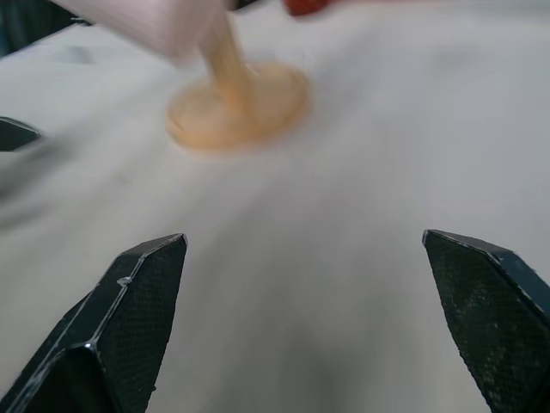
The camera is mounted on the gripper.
Prompt: Order pixel (x=283, y=66) and pixel (x=457, y=262) by distance to the camera: which is closest?
A: pixel (x=457, y=262)
B: pixel (x=283, y=66)
Response: A

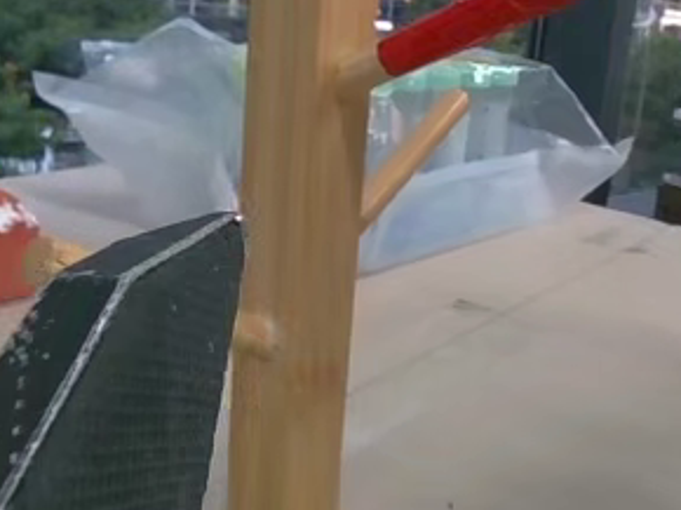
Prompt: Order pixel (x=440, y=396) and pixel (x=480, y=501) by distance to the camera: which is closest?
A: pixel (x=480, y=501)
B: pixel (x=440, y=396)
Response: A

